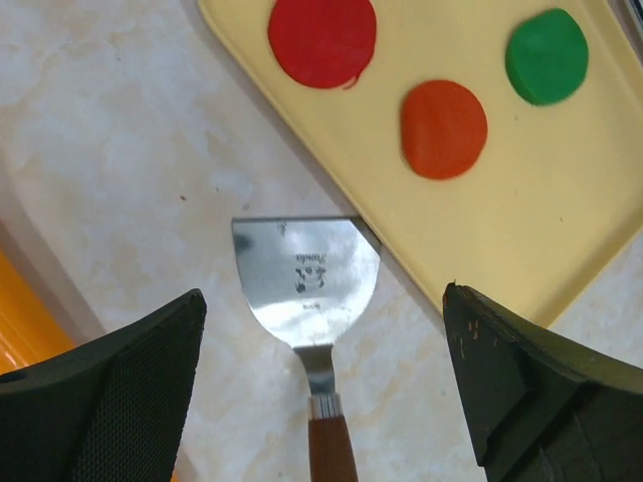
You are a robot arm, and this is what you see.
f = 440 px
- Camera distance of pixel (25, 234)?
- 0.221m
- What's the distance from my viewpoint to pixel (108, 122)?
- 0.225m
- How far apart, point to point, are pixel (310, 304) and pixel (25, 234)?
- 0.154m
- I need the depth offset of pixel (519, 303) relative to pixel (173, 231), please.
- 0.057m
- Distance of pixel (519, 303) relative to pixel (398, 386)?
- 0.102m
- How far into the scene is pixel (310, 304), counting from the camera?
- 0.260m
- how far away is pixel (352, 141) from the camera in this shot
- 0.256m
- Quick check: how far is pixel (173, 231) from pixel (108, 122)?
- 0.065m
